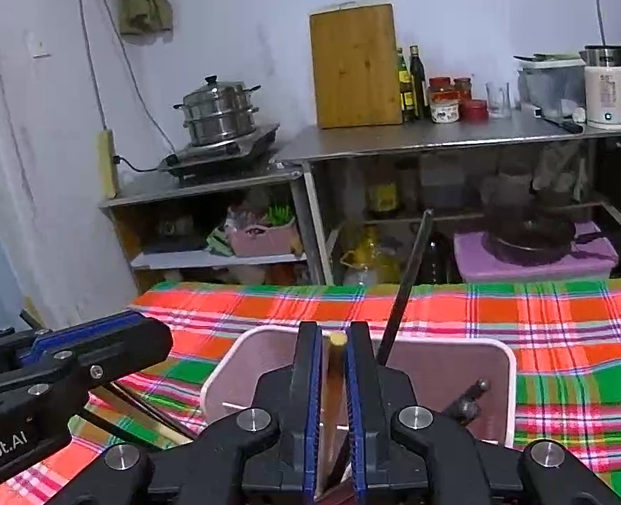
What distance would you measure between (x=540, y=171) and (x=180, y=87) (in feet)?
4.786

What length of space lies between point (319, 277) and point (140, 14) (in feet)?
4.083

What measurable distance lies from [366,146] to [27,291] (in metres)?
1.244

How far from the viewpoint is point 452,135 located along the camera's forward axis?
1.143 metres

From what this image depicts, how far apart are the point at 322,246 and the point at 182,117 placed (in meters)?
0.873

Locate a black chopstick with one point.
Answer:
(405,291)

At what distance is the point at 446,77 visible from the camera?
54.44 inches

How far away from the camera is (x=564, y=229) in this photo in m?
1.166

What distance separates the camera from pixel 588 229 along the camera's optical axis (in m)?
1.207

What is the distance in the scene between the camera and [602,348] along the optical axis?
0.333 meters

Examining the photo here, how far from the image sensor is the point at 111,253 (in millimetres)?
1432

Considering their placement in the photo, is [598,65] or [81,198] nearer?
[598,65]

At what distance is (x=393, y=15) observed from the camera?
1.335m

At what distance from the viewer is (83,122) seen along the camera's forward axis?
1.259 metres

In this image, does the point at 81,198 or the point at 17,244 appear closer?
the point at 17,244

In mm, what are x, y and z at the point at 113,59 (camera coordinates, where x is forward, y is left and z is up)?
(1369, 757, 719)

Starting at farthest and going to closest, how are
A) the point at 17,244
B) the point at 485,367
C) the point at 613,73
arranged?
the point at 17,244 > the point at 613,73 > the point at 485,367

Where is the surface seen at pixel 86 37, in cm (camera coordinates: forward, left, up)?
(122.7, 81.3, 75.2)
